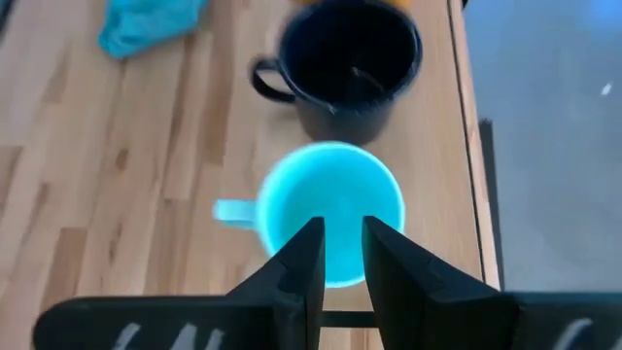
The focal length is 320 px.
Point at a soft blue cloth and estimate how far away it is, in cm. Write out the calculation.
Location: (143, 20)
Edge pixels: (102, 29), (190, 29)
Size in the image = 190 − 102 = 88 px
Physical size ≈ 13.1 cm
Distance = focal length × physical size / size in the image = 320 × 13.1 / 88 = 47.6 cm
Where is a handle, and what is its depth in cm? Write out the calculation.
Location: (231, 210)
Edge pixels: (234, 199), (234, 227)
Size in the image = 227 − 199 = 28 px
Physical size ≈ 1.8 cm
Distance = focal length × physical size / size in the image = 320 × 1.8 / 28 = 20.6 cm
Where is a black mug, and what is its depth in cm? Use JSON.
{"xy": [346, 63], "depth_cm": 30.2}
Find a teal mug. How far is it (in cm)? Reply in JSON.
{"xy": [331, 183], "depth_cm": 21.5}
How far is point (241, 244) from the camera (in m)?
0.419
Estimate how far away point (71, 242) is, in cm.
42.7
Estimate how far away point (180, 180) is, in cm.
44.6
